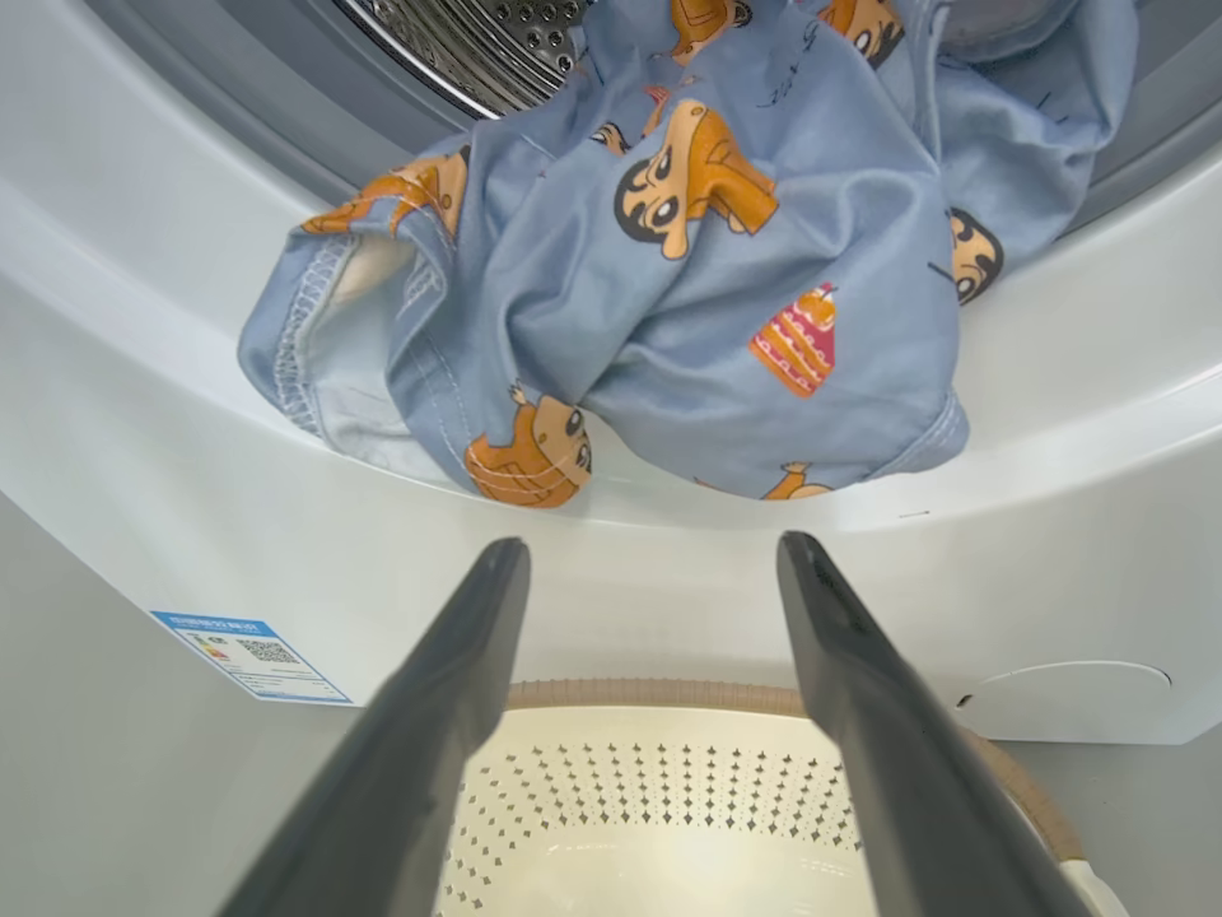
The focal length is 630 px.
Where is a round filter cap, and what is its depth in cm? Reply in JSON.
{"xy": [1067, 701], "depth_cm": 32.9}
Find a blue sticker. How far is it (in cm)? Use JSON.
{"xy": [251, 655], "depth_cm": 34.8}
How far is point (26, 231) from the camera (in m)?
0.176
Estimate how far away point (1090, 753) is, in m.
0.379
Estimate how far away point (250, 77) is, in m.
0.178
